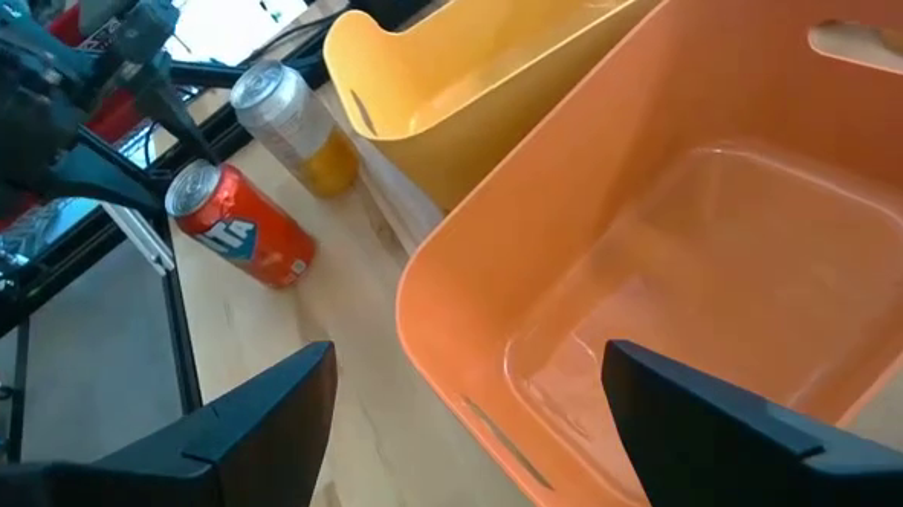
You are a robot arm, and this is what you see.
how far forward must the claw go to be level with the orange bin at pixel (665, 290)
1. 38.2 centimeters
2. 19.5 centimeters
2
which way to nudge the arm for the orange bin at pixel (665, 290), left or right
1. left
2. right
2
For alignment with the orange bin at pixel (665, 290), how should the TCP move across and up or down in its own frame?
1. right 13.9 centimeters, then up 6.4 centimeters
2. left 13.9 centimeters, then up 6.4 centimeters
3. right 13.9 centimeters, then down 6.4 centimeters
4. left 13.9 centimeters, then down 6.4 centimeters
3
